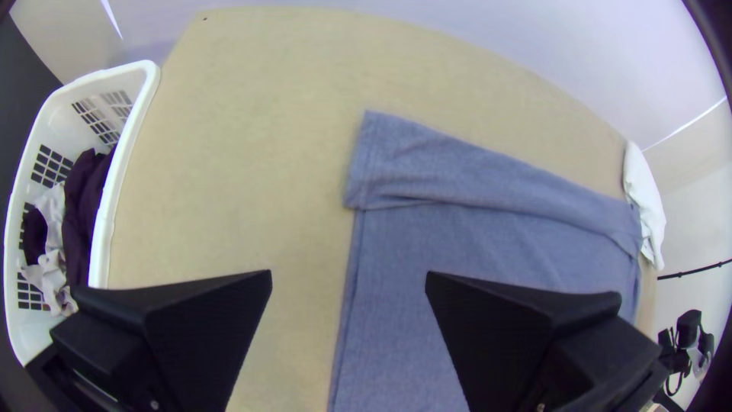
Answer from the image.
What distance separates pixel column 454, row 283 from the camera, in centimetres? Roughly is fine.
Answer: around 9 centimetres
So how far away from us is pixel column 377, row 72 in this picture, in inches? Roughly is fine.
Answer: around 11 inches
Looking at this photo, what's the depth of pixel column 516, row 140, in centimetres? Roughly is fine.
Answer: around 30 centimetres
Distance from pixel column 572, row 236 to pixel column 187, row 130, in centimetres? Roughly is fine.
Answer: around 52 centimetres
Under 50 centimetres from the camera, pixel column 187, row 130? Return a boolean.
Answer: true
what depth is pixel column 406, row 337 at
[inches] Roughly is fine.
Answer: around 9 inches
